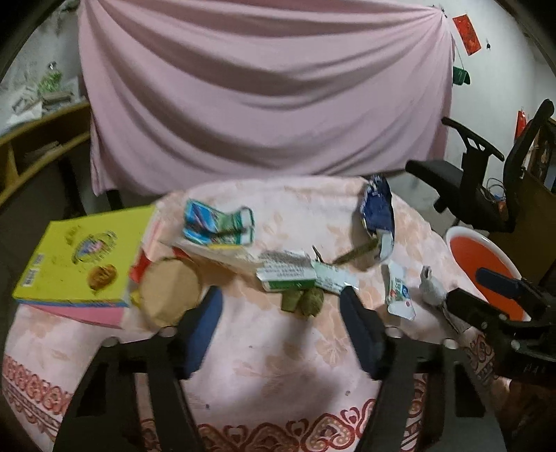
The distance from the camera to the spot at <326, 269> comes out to 16.0 cm.
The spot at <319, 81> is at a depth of 69.3 cm.
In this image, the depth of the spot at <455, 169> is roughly 67.4 cm.
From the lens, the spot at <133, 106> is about 56.2 cm away.
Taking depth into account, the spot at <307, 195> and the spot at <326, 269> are 10.3 cm apart.
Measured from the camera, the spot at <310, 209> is 22.5 cm away.
